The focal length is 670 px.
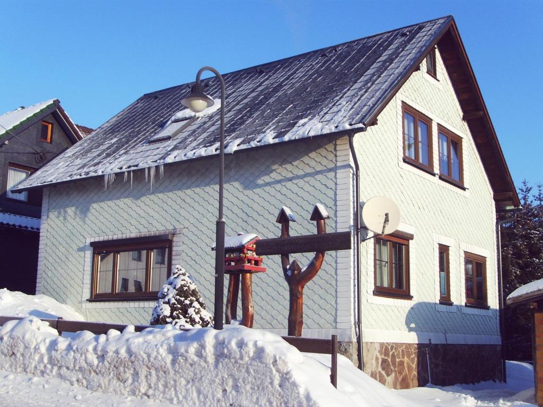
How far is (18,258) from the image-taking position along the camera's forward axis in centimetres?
2059

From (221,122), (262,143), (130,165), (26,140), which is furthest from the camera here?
(26,140)

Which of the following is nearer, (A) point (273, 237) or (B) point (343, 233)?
(B) point (343, 233)

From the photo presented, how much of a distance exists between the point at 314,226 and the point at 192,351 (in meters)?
5.23

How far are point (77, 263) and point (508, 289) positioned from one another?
1550 centimetres

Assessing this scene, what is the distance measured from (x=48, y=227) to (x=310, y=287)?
826 centimetres

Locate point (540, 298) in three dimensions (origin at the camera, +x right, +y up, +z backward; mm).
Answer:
(4629, -1640, -11594)

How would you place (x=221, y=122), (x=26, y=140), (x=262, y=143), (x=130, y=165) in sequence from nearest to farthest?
(x=221, y=122) < (x=262, y=143) < (x=130, y=165) < (x=26, y=140)

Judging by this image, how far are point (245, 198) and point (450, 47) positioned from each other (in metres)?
6.67

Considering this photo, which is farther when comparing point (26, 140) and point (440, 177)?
point (26, 140)

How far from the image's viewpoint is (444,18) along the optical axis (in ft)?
52.1

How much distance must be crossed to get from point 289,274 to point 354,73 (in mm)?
5878

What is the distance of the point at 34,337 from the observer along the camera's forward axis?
388 inches

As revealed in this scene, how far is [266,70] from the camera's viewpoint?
60.3ft

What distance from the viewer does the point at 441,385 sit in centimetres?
1442

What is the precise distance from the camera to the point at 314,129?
12.5 metres

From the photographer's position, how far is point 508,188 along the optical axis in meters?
18.6

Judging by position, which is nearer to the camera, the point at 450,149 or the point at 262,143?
the point at 262,143

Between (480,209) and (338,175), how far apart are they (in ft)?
21.8

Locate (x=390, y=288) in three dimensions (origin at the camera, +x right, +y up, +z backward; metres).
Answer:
(2.38, -1.70, -13.49)

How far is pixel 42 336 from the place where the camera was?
32.4ft

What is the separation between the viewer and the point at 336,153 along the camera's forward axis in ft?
42.0

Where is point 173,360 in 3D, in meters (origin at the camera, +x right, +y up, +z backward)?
(-1.21, -1.93, -8.28)
